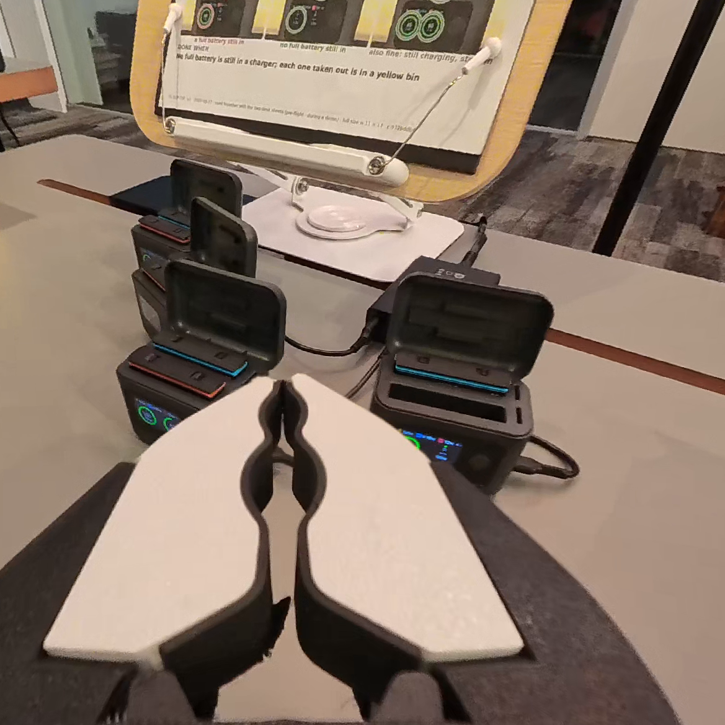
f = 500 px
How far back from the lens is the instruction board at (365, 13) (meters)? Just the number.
0.368
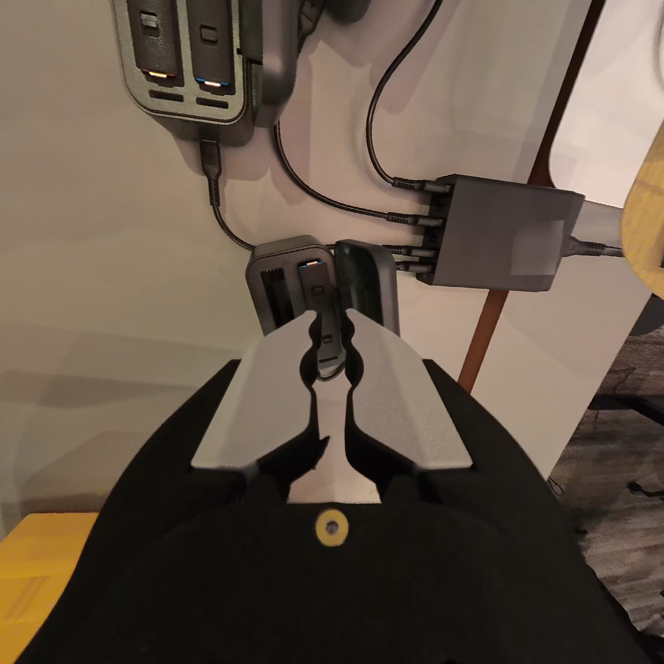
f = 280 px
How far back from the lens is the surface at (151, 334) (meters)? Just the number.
0.196
